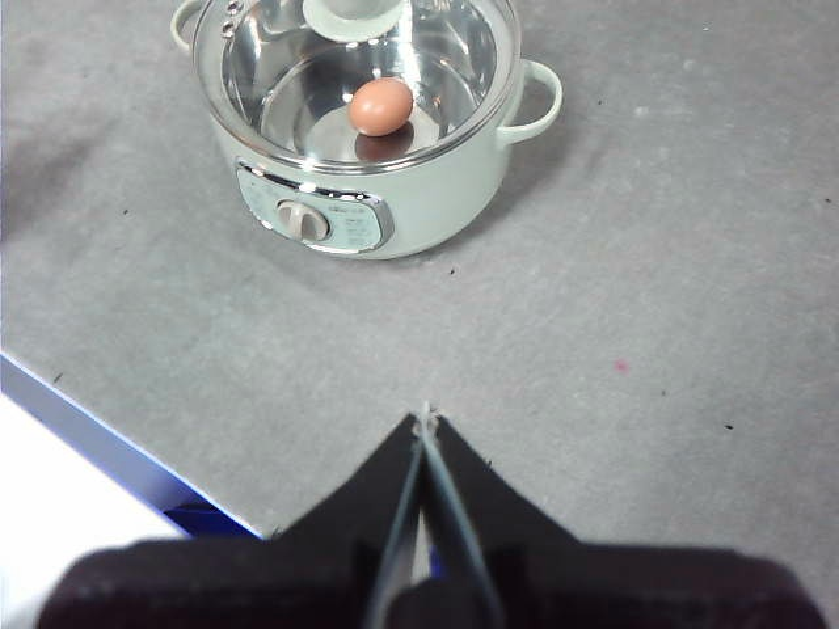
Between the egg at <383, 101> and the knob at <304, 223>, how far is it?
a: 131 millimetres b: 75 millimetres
a
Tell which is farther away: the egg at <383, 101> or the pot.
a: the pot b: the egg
b
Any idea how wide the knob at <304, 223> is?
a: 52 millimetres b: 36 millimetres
b
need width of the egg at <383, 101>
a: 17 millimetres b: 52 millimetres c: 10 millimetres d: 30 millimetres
b
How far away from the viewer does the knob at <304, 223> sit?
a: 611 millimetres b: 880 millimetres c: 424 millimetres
c
